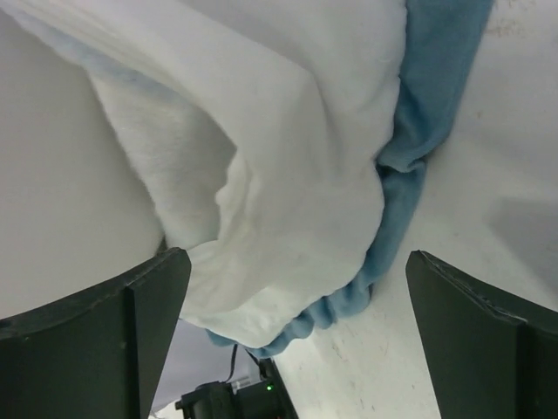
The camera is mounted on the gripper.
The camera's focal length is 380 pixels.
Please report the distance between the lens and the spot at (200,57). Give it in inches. About 5.4 in from the camera.
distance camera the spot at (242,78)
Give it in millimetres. 141 mm or so.
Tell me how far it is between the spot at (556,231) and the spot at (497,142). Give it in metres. Around 0.039 m, point to point.
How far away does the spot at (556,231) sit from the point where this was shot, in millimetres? The depth is 120 mm.
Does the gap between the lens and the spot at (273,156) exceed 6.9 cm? Yes
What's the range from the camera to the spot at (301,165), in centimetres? Maybe 16.2 cm.
